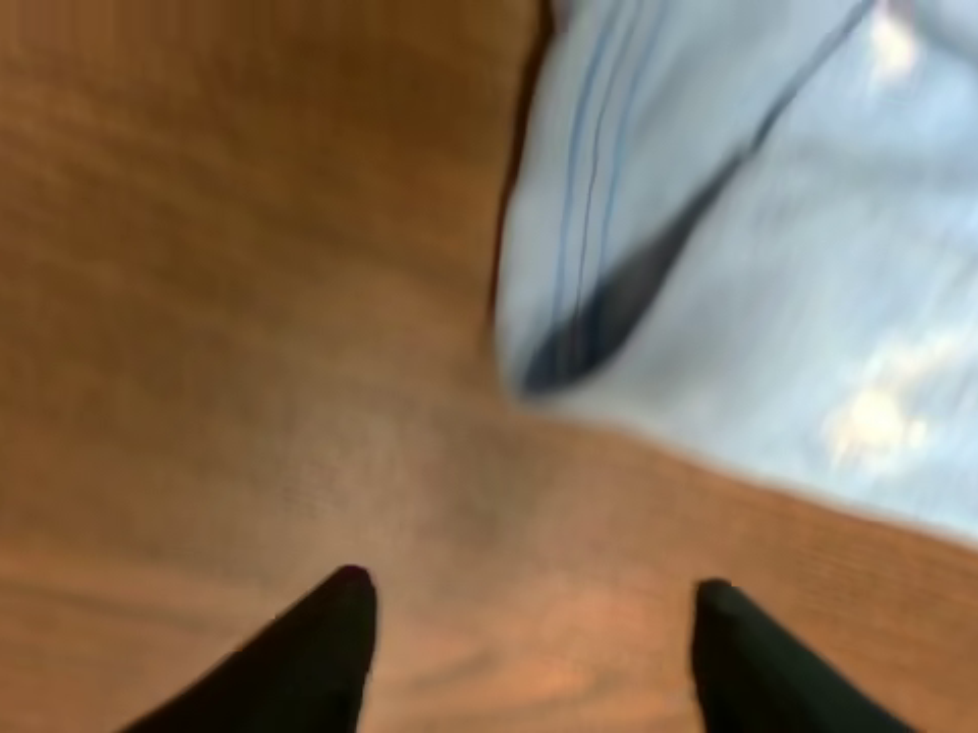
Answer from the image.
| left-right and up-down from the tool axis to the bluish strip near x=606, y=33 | right: 0.012 metres and up: 0.074 metres |
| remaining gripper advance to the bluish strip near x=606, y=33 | 0.057 metres |
